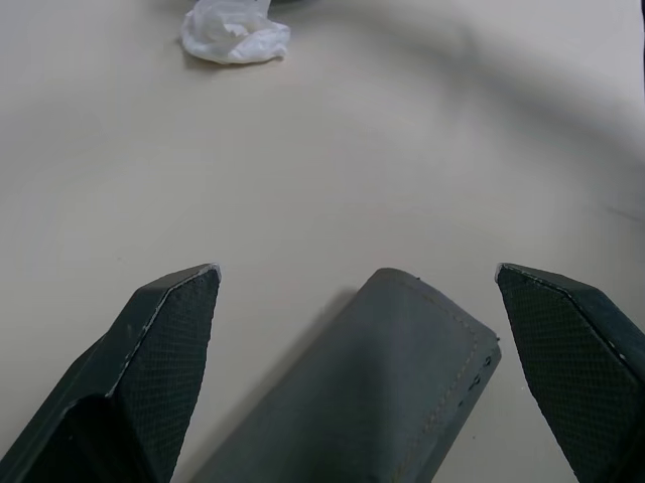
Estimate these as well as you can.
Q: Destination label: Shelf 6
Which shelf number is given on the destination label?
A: Shelf 6
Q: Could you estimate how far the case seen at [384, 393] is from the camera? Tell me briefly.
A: 13.1 cm from the camera.
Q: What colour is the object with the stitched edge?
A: Grey
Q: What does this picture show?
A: A case-like object with a stitched edge lies between dark gripper fingers on a pale surface, with a crumpled wad near the top.
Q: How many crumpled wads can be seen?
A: One
